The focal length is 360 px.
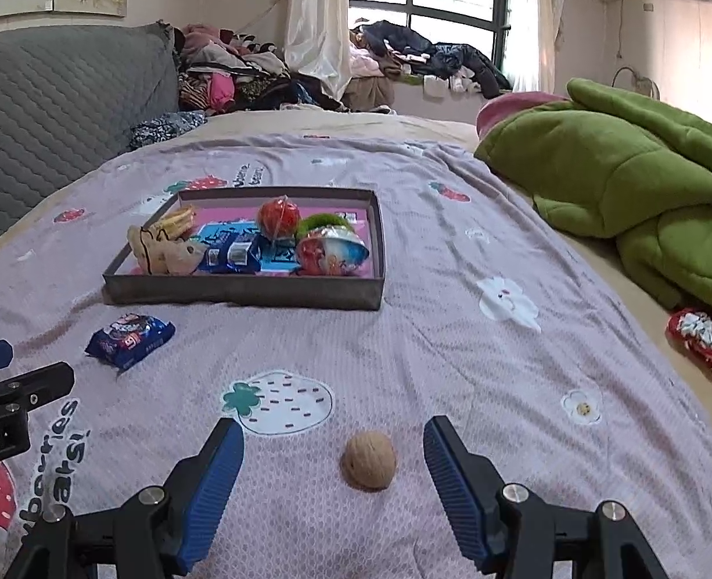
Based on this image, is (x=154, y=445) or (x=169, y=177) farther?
(x=169, y=177)

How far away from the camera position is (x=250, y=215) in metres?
0.481

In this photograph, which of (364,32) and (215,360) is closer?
(215,360)

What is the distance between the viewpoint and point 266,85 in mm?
1683

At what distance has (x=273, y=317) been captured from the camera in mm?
319

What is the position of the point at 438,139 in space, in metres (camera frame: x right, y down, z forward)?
(0.275, -0.502, 1.095)

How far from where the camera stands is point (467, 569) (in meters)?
0.139

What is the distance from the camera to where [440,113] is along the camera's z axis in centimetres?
257.6

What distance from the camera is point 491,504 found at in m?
0.067

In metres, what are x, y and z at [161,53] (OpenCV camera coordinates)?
(-0.885, -1.164, 1.232)

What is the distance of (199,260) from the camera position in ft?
1.156

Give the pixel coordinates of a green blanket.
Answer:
[659,204]

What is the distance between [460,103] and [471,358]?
2.843m

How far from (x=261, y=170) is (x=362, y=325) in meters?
0.474

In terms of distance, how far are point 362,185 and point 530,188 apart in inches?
14.31

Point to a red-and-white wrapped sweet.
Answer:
[700, 335]

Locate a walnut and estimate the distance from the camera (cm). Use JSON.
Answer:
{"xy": [369, 460], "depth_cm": 18.0}

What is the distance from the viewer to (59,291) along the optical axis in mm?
327

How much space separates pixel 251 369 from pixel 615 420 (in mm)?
295

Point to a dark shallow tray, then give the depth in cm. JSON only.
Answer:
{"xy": [247, 292], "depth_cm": 32.9}

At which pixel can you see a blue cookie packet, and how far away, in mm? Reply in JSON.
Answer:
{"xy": [130, 339], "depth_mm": 249}

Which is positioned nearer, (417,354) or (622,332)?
(417,354)
